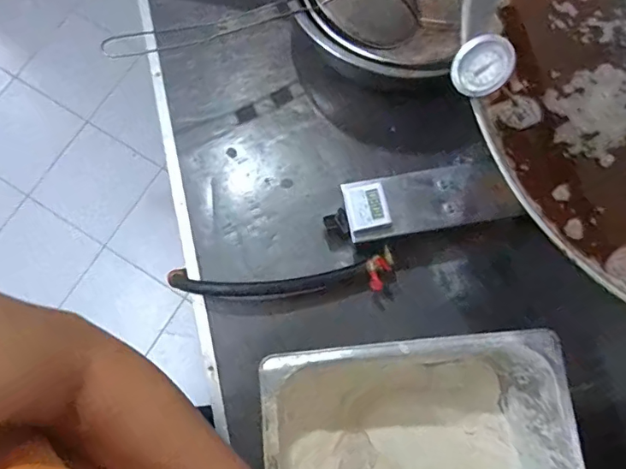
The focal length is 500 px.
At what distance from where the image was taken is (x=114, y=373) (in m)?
0.35

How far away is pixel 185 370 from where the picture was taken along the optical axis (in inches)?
56.31

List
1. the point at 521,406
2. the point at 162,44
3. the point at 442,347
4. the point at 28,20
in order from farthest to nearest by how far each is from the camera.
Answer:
the point at 28,20 > the point at 162,44 > the point at 521,406 > the point at 442,347

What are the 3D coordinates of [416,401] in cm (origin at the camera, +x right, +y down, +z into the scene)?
(13.5, 22.0, 65.0)

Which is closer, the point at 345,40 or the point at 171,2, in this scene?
the point at 345,40

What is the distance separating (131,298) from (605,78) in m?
1.32

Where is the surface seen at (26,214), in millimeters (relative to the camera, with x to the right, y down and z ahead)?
(-876, -61, 1512)

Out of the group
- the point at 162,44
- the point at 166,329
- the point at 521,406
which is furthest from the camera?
the point at 166,329

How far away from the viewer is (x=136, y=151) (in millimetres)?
1572

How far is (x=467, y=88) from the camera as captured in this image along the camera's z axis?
0.43 meters

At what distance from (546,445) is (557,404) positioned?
0.06m

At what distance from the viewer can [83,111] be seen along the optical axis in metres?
1.60

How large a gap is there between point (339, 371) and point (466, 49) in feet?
1.33

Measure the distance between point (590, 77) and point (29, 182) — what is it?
1.56 metres

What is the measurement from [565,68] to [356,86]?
0.31m

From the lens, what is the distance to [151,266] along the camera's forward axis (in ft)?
4.92

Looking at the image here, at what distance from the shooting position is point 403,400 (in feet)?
2.13

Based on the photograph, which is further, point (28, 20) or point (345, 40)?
point (28, 20)

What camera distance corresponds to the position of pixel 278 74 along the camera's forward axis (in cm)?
76.3

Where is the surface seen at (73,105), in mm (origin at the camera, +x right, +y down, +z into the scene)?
(-777, -418, 1609)

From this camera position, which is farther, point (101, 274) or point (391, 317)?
point (101, 274)

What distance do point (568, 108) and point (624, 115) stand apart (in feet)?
0.19

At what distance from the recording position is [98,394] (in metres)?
0.34
